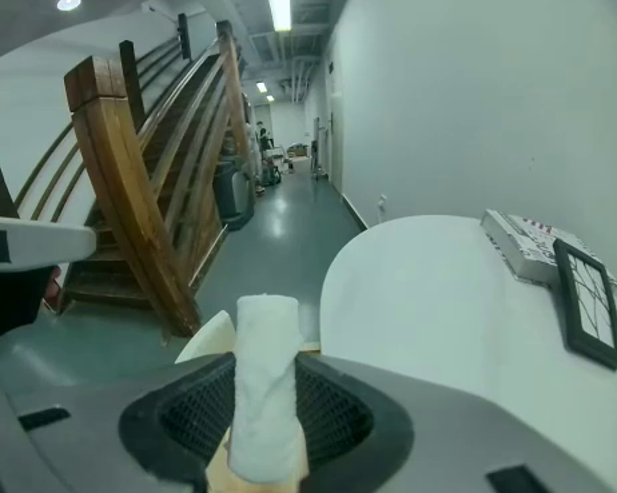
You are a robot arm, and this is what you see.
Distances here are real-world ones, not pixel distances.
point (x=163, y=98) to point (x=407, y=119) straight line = 130.6 centimeters.
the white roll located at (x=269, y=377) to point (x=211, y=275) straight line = 147.7 centimeters.
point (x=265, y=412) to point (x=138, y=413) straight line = 6.7 centimeters.
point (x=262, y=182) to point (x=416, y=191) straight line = 279.9 centimeters.
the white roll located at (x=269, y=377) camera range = 8.4 centimeters.
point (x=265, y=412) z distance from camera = 8.5 centimeters.
